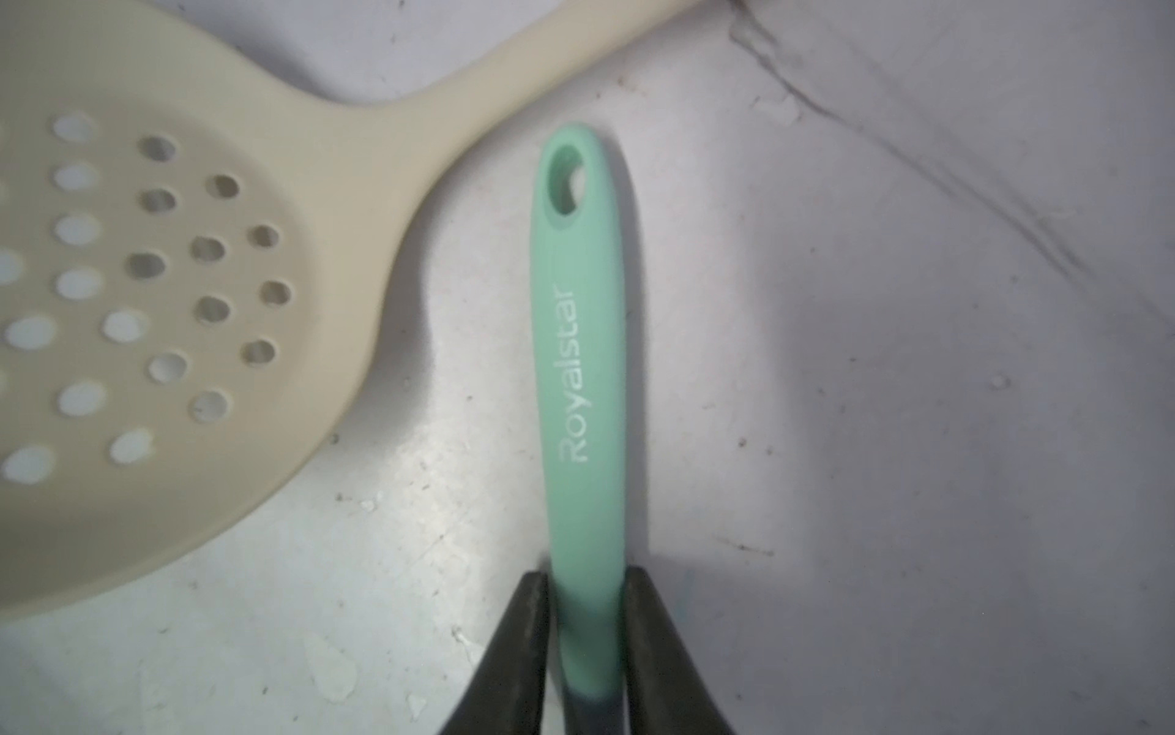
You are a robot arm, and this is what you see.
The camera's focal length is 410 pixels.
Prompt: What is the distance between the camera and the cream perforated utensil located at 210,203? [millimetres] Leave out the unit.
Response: 87

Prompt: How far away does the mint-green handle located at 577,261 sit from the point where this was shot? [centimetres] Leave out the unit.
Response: 8.3

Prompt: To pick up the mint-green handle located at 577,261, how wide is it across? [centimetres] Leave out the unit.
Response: 1.8

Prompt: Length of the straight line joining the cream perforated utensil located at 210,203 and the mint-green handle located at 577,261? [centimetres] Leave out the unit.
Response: 7.9

